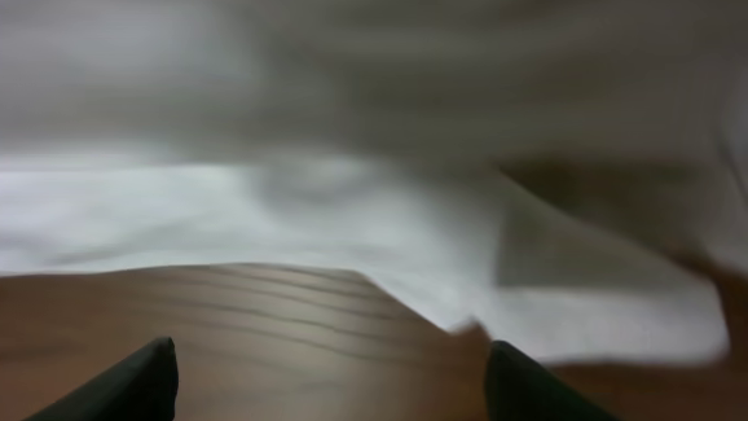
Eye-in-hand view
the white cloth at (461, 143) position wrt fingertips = 39 millimetres right, 40 millimetres up and 52 millimetres forward
